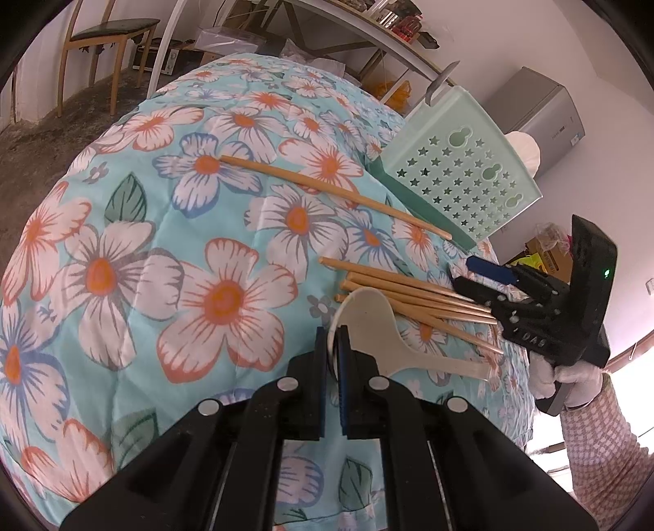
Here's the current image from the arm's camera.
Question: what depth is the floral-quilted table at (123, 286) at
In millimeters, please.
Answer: 78 mm or so.

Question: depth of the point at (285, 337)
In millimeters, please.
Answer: The camera is 110 mm from the point at (285, 337).

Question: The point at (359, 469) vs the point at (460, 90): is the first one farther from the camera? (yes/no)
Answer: no

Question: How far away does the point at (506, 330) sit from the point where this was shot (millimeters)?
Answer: Roughly 146 mm.

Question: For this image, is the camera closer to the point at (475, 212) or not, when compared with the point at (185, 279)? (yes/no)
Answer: no

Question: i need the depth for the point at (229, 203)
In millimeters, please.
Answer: Around 123 mm.

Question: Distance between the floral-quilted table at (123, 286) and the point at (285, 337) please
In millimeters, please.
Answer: Around 76 mm, point to point.

